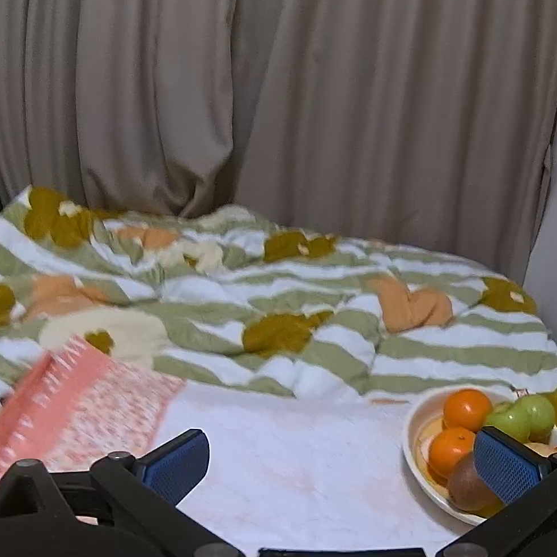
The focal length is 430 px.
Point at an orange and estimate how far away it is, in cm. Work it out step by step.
Position in the image: (453, 443)
Endpoints: (430, 471), (466, 428)
Size in the image = √((466 - 430)² + (471 - 428)²) = 56 px
Actual size ≈ 5.6 cm
Depth = focal length · actual size / size in the image = 430 · 5.6 / 56 = 43.0 cm
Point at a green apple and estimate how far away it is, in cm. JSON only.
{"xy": [538, 408], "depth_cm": 43.3}
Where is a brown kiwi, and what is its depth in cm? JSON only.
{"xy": [468, 492], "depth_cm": 33.8}
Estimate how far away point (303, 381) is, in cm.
74.2
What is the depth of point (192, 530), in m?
0.069
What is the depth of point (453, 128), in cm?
129.8
